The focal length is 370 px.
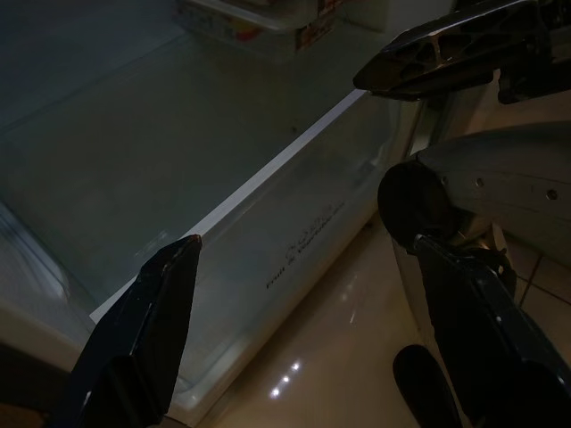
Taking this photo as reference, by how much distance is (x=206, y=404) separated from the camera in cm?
44.9

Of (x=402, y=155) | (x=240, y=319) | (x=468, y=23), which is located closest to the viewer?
(x=468, y=23)

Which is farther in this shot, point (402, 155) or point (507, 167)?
point (402, 155)

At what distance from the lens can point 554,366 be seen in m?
0.06

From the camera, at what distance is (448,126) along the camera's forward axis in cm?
51.7

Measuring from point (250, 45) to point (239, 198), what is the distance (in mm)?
216

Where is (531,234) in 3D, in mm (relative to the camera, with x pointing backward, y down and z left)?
(-227, 15, -152)

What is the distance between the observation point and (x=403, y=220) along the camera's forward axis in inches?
12.88

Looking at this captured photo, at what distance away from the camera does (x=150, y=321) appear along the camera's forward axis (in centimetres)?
7.3

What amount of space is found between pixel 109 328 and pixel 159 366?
0.01 metres

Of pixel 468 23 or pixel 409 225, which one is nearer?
pixel 468 23

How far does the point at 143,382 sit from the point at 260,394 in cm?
52.0

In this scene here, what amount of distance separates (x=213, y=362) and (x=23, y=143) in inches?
12.75

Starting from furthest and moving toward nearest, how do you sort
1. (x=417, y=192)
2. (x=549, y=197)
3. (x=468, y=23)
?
(x=417, y=192), (x=549, y=197), (x=468, y=23)

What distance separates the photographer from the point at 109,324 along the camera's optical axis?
0.234ft

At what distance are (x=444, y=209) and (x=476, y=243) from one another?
1.80 inches

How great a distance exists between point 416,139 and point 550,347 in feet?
1.79

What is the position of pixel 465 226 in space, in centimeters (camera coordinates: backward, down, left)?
(-29.5, 1.2, -14.3)

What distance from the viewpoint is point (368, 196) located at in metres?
0.58

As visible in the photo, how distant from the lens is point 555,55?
0.14 metres

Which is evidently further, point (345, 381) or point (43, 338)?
point (345, 381)

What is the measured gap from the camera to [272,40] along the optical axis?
1.289 ft

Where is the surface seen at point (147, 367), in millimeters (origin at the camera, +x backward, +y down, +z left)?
(-70, 31, 28)
